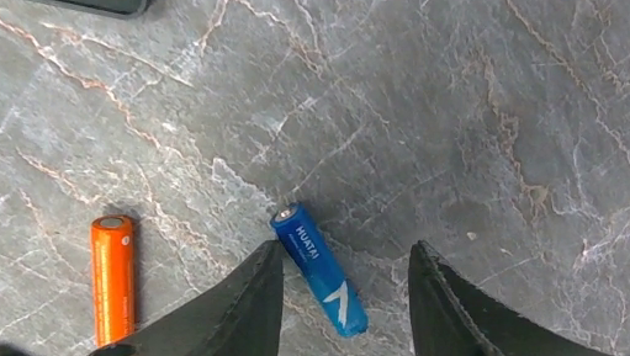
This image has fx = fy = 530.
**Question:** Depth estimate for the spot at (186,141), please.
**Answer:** 5.6 inches

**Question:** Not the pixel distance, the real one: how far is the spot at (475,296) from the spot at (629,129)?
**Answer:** 3.4 inches

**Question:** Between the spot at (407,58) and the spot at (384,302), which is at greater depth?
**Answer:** The spot at (384,302)

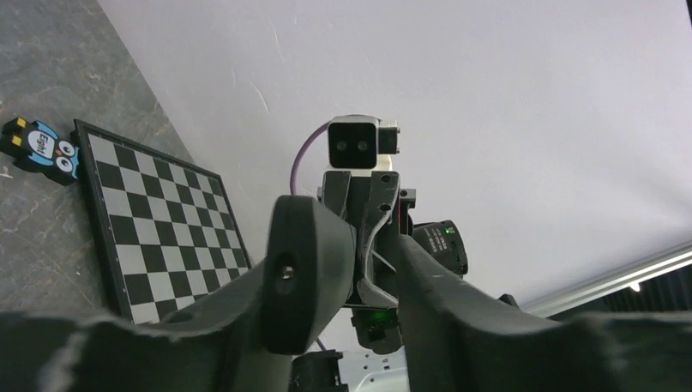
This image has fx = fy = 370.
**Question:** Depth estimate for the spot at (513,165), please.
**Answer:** 28.8 inches

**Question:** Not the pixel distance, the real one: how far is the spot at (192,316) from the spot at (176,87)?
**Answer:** 28.7 inches

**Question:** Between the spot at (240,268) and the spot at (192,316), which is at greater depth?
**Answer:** The spot at (240,268)

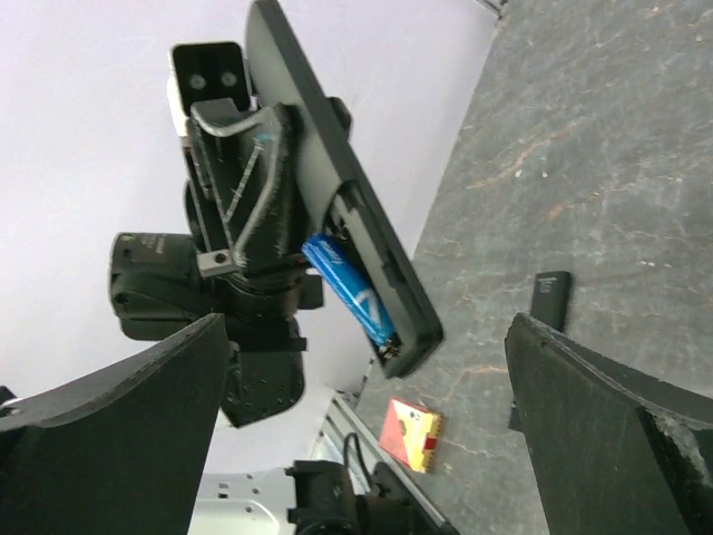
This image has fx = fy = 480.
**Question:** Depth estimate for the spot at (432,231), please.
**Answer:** 28.1 inches

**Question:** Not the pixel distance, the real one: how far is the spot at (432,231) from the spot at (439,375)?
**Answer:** 9.0 inches

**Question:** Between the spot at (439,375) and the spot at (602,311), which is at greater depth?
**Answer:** The spot at (439,375)

